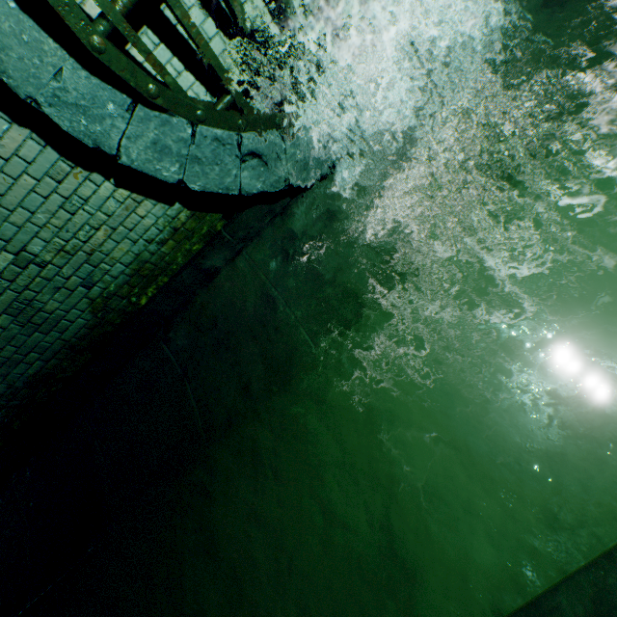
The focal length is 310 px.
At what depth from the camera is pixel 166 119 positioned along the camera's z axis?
207 cm

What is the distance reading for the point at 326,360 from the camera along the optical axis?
99.0 inches

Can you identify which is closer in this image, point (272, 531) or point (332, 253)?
point (272, 531)

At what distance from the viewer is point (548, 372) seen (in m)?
1.69

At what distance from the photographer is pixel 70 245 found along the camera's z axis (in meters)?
2.54

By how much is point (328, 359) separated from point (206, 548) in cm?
168

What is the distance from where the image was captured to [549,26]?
251 cm

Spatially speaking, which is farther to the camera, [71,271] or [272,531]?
[71,271]

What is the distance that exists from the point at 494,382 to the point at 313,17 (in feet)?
8.93

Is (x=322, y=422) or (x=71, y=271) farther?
(x=71, y=271)

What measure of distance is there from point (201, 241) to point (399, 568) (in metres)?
2.89

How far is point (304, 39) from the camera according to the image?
220 centimetres

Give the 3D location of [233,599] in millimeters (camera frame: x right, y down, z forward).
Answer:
(-494, 1923, 2041)

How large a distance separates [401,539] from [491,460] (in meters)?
0.66

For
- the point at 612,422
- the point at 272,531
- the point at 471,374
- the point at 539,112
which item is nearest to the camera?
the point at 612,422

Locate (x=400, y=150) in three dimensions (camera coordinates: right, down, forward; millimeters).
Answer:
(817, -1398, 2736)

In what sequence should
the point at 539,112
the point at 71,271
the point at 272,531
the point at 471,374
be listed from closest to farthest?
the point at 471,374 → the point at 272,531 → the point at 539,112 → the point at 71,271

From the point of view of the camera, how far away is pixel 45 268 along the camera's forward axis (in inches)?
101

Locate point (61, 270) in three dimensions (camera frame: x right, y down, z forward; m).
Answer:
(-2.11, -0.32, 2.63)

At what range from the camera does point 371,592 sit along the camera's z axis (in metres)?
1.67

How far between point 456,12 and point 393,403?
3064 millimetres

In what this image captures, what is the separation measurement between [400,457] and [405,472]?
0.09 metres

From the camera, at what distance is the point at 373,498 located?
6.13 ft
